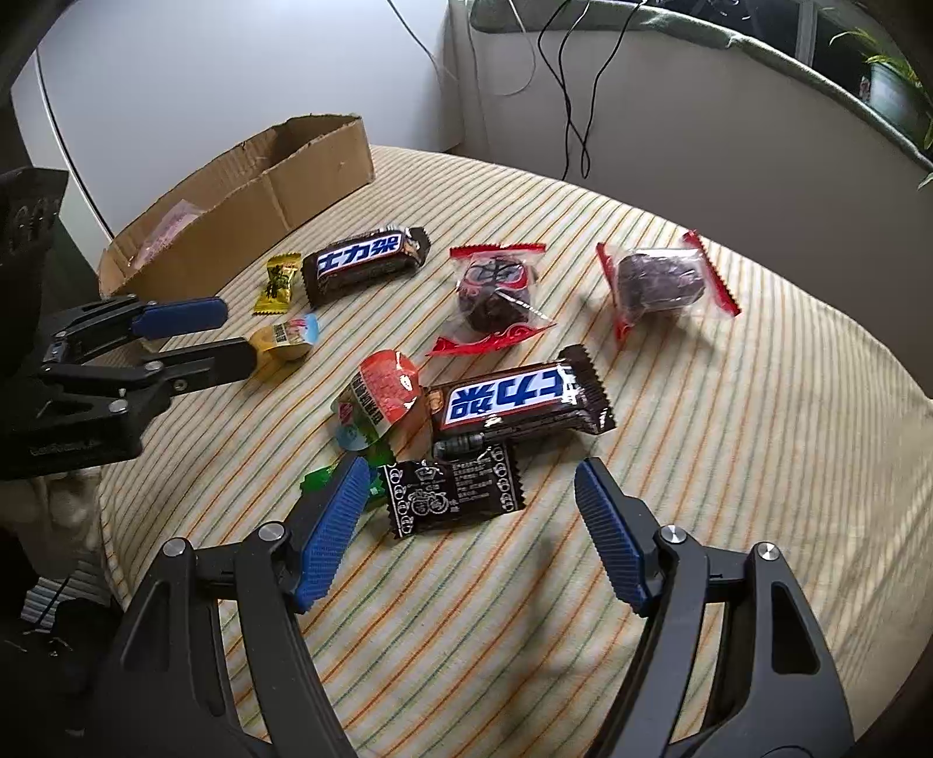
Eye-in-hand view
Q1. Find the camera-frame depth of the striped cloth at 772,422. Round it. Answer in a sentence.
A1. Judging by eye, the striped cloth at 772,422 is 13 centimeters from the camera.

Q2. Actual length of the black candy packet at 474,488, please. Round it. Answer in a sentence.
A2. The span of the black candy packet at 474,488 along its longest direction is 5 centimeters.

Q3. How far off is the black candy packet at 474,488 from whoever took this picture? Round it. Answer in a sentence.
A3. The black candy packet at 474,488 lies at roughly 13 centimeters from the camera.

